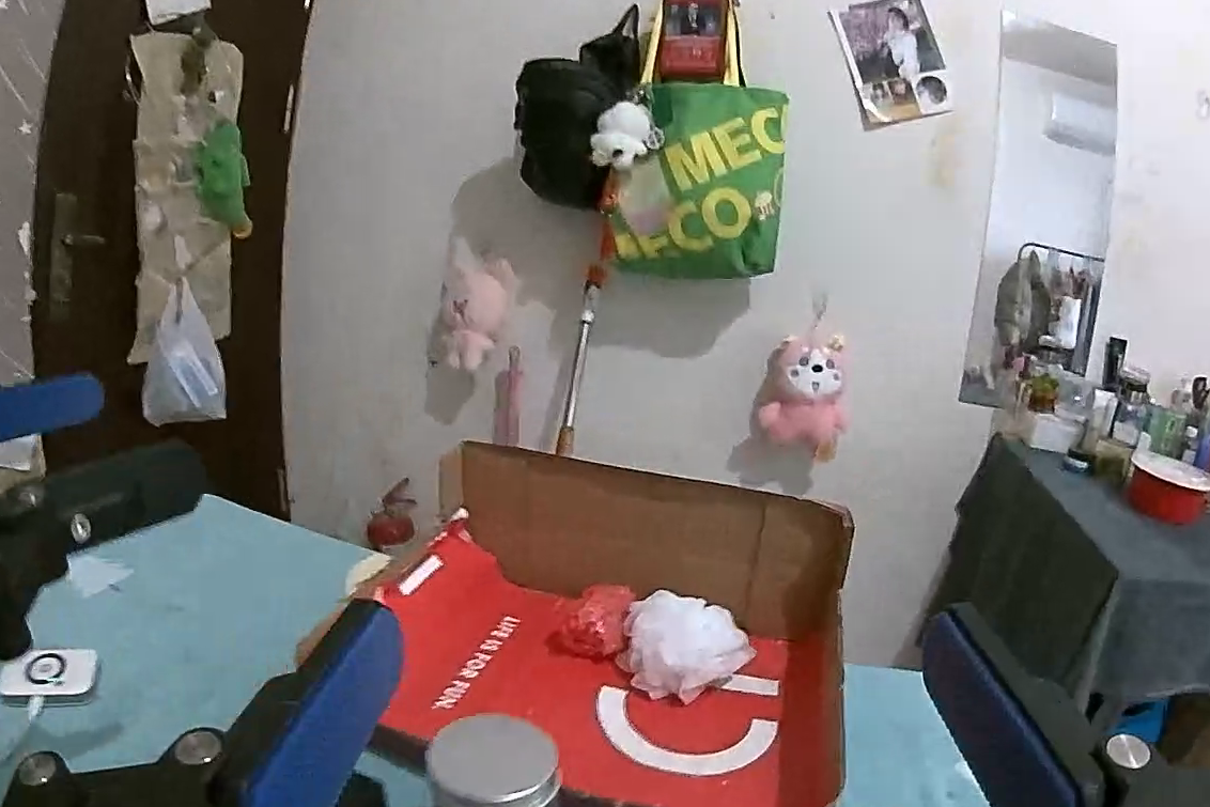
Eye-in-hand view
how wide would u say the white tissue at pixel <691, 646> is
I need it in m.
0.089 meters.
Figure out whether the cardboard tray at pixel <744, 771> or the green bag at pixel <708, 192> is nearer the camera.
The cardboard tray.
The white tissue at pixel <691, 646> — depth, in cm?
47.2 centimeters.
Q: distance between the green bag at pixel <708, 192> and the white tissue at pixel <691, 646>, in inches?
34.6 inches.
